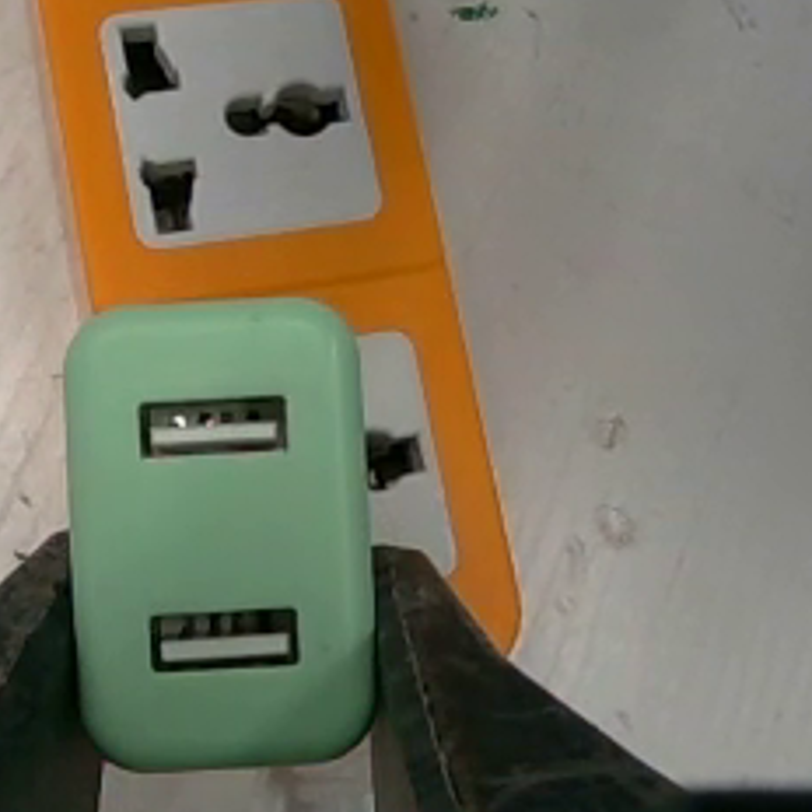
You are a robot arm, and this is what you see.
Using top-left origin pixel coordinates, which of the green plug or the orange power strip has the minimum vertical coordinate?

the orange power strip

Suppose both were swapped for identical balls at the same spots. Which ball would appear tinier, the green plug or the orange power strip?

the orange power strip

Would the orange power strip need a longer hook than the green plug to pull it in to the camera?

yes

